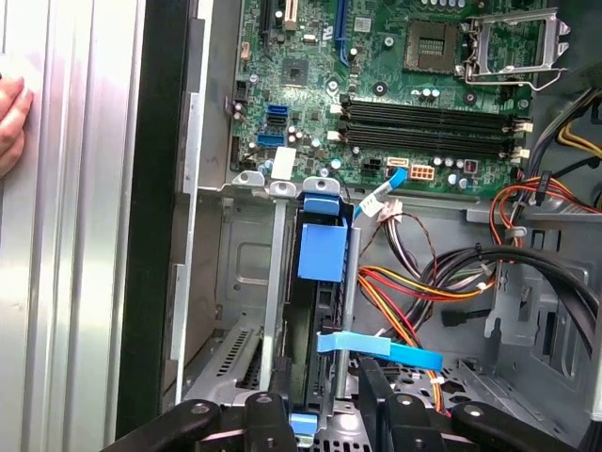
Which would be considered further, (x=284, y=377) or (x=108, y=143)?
(x=108, y=143)

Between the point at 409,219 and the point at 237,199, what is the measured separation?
151 millimetres

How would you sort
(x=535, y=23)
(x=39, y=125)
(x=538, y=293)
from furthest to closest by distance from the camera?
(x=39, y=125)
(x=535, y=23)
(x=538, y=293)

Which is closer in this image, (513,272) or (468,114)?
(513,272)

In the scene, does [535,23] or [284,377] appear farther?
[535,23]

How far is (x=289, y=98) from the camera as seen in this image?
0.309 m

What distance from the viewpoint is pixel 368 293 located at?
0.272 metres

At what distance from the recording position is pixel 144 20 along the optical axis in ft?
0.508

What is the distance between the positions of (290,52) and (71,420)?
39.2 centimetres

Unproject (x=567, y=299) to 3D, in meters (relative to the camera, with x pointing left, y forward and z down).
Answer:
(-0.160, 0.221, 0.041)

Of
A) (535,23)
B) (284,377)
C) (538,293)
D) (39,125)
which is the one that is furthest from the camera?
(39,125)

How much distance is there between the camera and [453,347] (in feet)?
1.087

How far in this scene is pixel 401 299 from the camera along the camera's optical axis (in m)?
0.327

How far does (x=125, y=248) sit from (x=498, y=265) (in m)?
0.313

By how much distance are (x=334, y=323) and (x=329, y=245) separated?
0.038 metres

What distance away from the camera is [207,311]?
29.4cm

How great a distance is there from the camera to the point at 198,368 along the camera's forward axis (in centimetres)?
25.0

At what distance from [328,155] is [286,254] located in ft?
0.498

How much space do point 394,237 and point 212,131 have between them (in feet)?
0.531

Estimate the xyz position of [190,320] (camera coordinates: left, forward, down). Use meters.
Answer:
(0.074, 0.247, 0.060)

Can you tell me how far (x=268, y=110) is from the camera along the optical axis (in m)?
0.302

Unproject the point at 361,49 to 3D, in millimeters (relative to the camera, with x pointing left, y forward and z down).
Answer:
(-50, 306, -150)

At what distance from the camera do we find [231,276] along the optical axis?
0.331m
